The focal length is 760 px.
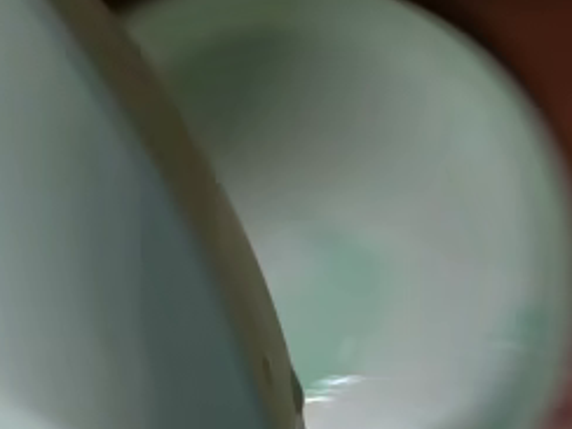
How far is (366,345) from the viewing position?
25.0cm

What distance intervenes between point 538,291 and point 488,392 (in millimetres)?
36

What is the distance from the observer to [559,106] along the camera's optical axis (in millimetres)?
237

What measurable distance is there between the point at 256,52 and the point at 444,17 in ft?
0.199

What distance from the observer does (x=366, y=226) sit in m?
0.246

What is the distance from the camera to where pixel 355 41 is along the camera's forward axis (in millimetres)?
241

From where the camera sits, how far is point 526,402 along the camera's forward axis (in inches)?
9.55

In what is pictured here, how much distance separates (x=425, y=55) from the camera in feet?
0.766

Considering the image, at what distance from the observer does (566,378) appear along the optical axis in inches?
9.57

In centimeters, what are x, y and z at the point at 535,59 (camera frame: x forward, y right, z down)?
(23.8, 7.8, -4.8)

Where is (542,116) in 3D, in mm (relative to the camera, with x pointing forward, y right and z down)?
(238, 80, -31)

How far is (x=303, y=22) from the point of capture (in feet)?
0.792

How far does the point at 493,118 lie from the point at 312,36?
0.062 meters

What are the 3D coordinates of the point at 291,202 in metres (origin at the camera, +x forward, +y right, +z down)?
(0.250, 0.002, -0.004)

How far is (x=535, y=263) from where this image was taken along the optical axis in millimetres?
238
